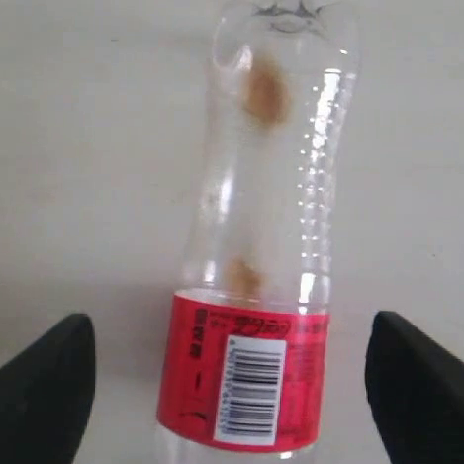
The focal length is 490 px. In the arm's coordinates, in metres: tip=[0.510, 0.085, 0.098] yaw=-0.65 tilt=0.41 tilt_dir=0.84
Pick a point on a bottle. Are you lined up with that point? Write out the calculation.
Bottle: pixel (257, 297)
Spot straight below the gripper: (227, 317)
Gap right in the picture ≈ 0.015 m
Gap up in the picture ≈ 0.000 m
Picture right, in the arm's axes = (cos(yaw), sin(yaw)) = (cos(-0.65), sin(-0.65)) = (0.796, -0.605)
Picture up, in the arm's axes = (-sin(yaw), cos(yaw)) = (0.605, 0.796)
Move = gap right × picture right + gap up × picture up = 0.015 × (0.796, -0.605) + 0.000 × (0.605, 0.796) = (0.012, -0.009) m
Target = tip + move = (0.510, 0.085) + (0.012, -0.009) = (0.522, 0.076) m
Length of the move = √(0.012² + (-0.009)²) = 0.015 m
Lined up (within 0.02 m)? 0.015 < 0.02, so yes
